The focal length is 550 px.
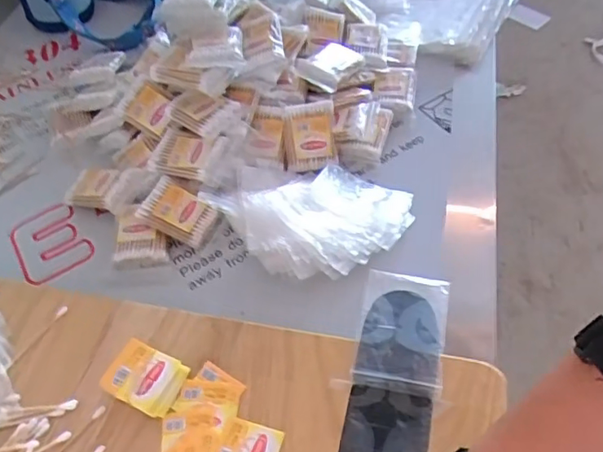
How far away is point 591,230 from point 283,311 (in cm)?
83.1

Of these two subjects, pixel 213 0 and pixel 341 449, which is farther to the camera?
pixel 213 0

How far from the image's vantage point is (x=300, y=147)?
60.8 centimetres

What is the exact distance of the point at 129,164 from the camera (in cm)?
62.1

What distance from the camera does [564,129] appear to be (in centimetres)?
129.1

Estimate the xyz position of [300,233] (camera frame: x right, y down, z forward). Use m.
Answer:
(-0.001, 0.007, 0.529)

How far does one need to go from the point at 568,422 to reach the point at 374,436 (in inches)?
6.18

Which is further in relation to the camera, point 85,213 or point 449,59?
point 449,59

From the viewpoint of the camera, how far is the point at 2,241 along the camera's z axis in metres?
0.594

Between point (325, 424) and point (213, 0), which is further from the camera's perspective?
point (213, 0)

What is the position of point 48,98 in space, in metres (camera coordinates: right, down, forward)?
(-0.334, -0.168, 0.732)

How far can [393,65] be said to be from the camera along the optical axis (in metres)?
0.701

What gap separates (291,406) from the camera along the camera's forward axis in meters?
0.414

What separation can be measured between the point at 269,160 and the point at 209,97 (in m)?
0.092

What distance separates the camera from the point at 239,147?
1.988ft

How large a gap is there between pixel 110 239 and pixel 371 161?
11.47 inches

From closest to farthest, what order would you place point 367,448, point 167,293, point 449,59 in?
point 367,448 → point 167,293 → point 449,59

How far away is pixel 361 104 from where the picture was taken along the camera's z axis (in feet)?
2.087

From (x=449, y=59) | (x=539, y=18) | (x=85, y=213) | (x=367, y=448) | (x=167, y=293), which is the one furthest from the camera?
(x=539, y=18)

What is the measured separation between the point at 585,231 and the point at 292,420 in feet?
2.978

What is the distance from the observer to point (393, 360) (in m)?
0.417

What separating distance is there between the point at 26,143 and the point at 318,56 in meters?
0.372

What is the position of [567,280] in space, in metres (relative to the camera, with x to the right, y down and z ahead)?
(0.503, 0.103, 1.024)
